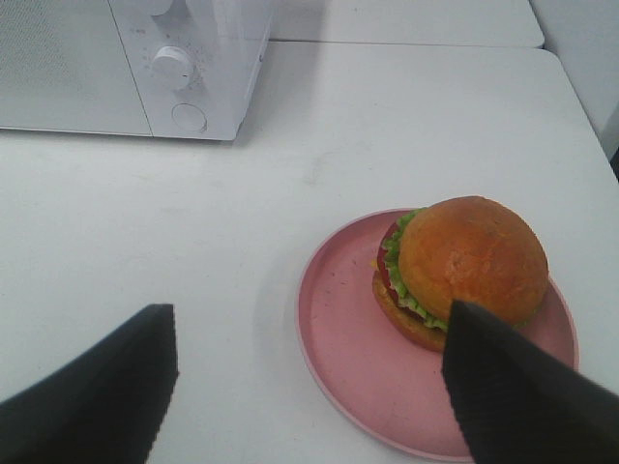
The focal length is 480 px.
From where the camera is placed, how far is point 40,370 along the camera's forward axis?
37.2 cm

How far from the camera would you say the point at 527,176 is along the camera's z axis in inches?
19.71

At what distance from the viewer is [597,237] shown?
17.54 inches

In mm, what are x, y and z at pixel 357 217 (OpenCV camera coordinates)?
(46, 4, 468)

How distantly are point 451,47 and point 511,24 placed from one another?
112mm

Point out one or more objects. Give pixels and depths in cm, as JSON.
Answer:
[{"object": "flat pink plate", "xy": [348, 338], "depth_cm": 38.1}, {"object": "burger", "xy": [464, 266], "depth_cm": 30.7}]

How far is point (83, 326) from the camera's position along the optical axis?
397 millimetres

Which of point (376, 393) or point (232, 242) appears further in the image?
point (232, 242)

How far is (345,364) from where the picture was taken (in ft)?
1.203

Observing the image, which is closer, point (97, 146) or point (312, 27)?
point (97, 146)

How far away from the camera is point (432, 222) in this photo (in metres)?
0.333

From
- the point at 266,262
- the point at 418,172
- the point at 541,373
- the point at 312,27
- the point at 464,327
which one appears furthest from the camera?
the point at 312,27

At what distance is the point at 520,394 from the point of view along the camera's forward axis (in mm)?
85

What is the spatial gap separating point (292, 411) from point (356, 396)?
0.047 m

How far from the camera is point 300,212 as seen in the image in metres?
0.474

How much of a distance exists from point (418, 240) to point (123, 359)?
0.878 feet

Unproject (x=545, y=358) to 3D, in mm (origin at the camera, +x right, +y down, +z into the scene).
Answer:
(44, 27, 90)

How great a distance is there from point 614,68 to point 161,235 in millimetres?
504
